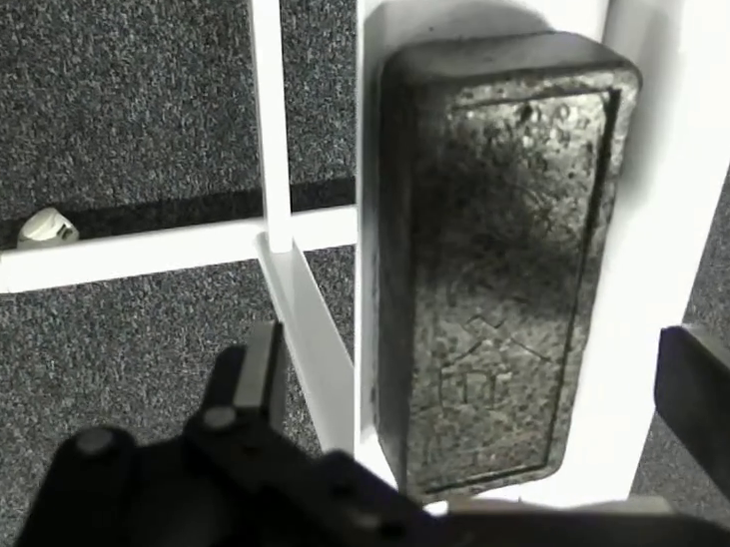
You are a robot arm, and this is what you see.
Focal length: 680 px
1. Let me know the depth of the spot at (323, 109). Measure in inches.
The depth is 38.4 inches.
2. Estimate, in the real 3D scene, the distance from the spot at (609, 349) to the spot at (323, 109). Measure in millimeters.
Roughly 821 millimeters.
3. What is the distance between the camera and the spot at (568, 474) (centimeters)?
Roughly 23.2 centimeters.
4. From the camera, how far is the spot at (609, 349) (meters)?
I'd estimate 0.207 meters.
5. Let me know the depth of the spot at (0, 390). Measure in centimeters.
It's about 104.8 centimeters away.
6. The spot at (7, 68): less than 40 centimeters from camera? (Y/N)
N.
